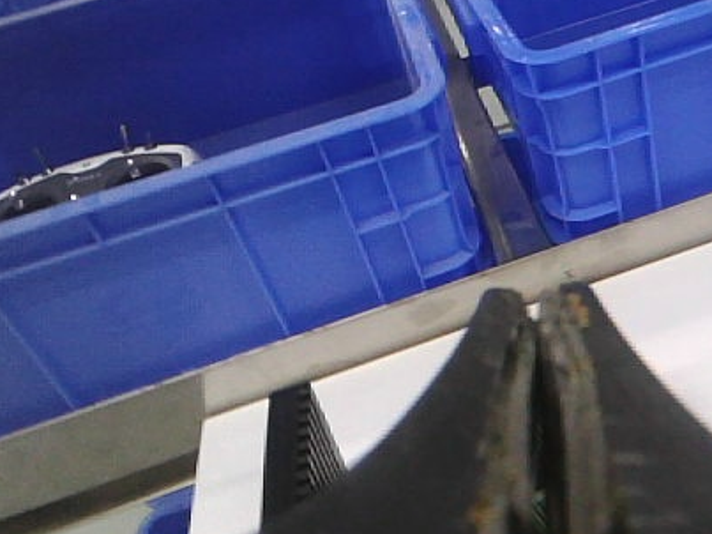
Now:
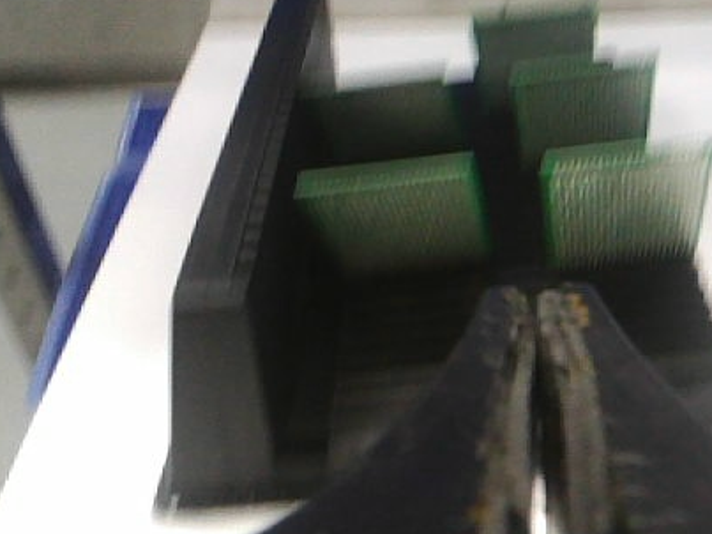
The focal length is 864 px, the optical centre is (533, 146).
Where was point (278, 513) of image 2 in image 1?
out of view
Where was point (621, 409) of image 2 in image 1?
on the gripper
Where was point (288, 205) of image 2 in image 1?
out of view
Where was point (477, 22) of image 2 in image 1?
hidden
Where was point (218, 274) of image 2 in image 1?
out of view
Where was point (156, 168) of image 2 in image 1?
out of view
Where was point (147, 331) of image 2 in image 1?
out of view
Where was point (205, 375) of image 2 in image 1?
out of view
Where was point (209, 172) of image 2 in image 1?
out of view
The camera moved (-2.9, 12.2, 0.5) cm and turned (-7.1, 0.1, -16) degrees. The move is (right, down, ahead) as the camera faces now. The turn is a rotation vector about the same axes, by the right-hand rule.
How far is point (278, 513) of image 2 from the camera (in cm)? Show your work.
Same point in image 1: out of view, so can't triangulate
Depth ≈ 28.6 cm
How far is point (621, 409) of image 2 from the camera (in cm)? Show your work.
Same point in image 1: it moves with the camera, so can't triangulate
Depth ≈ 8.2 cm
